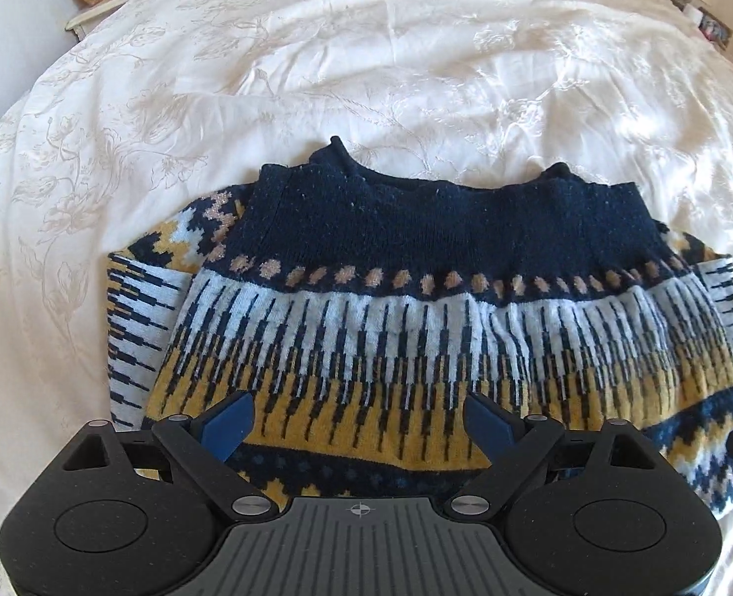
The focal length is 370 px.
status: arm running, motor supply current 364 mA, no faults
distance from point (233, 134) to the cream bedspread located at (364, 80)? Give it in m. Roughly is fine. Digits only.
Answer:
0.12
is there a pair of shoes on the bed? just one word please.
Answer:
no
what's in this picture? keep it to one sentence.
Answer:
a patterned knitted sweater is laid out on a pale, shiny bedspread, with a black gripper in front of it.
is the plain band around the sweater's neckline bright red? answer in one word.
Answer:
navy
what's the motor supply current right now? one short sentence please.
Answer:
the motor supply current is 364 mA.
